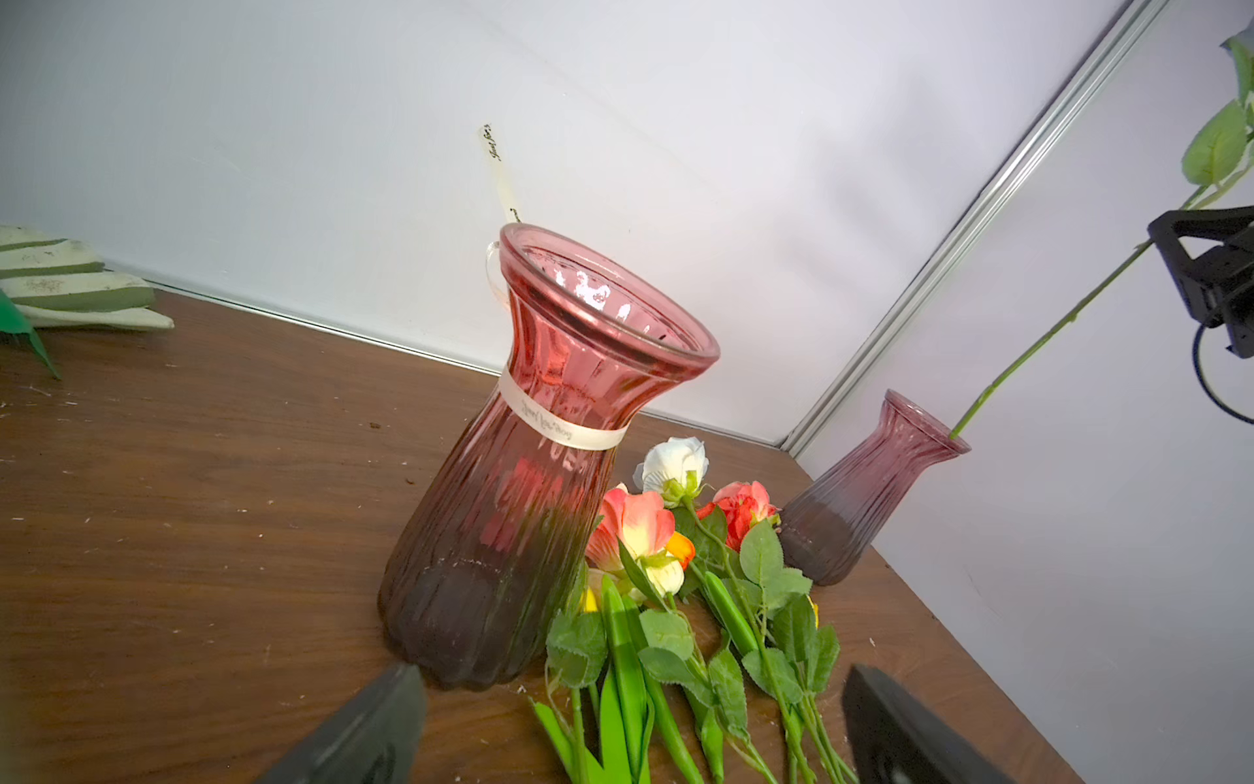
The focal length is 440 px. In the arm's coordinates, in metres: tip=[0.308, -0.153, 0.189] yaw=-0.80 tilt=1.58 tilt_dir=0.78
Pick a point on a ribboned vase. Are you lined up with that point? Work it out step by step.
Ribboned vase: pixel (530, 475)
Spot straight below the gripper: below the image
Gap right in the image ≈ -0.030 m
Gap up in the image ≈ 0.099 m
Image right, in the arm's axes = (cos(yaw), sin(yaw)) = (cos(-0.80), sin(-0.80)) = (0.697, -0.717)
Image up, in the arm's axes = (-sin(yaw), cos(yaw)) = (0.717, 0.697)
Move = gap right × image right + gap up × image up = -0.030 × (0.697, -0.717) + 0.099 × (0.717, 0.697) = (0.050, 0.091) m
New position = tip + move = (0.308, -0.153) + (0.050, 0.091) = (0.358, -0.062) m
Distance to move = √(0.050² + 0.091²) = 0.104 m
Lined up (within 0.02 m)? 0.104 ≥ 0.02, so no
